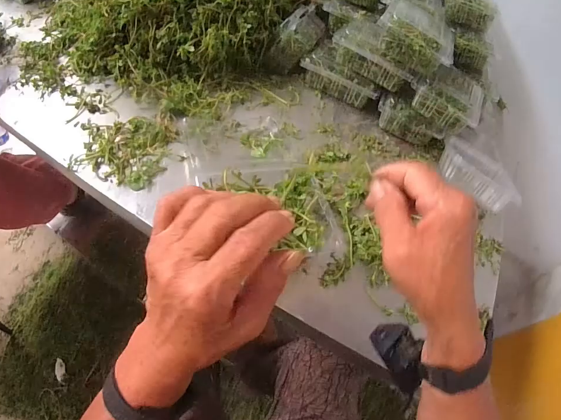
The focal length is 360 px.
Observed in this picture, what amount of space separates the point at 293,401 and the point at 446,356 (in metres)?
0.325

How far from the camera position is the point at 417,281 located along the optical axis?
0.208 metres

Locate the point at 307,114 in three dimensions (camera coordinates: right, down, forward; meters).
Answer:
(0.040, -0.143, 0.524)

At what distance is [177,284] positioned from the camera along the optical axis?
18.1cm

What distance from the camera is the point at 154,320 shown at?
209 millimetres

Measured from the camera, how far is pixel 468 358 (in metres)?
0.216

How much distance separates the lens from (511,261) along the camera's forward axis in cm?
106.1

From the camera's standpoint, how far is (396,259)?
21.3 cm

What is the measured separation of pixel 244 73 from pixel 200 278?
43.0 centimetres

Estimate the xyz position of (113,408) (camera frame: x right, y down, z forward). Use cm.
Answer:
(-12.0, 14.3, 21.1)

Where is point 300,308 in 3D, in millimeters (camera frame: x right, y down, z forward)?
(20, 98, 349)

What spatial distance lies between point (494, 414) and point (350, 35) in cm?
50.3

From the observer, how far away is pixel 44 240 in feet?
3.410

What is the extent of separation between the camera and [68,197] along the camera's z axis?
2.758 feet

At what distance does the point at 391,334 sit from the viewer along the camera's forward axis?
0.272 meters
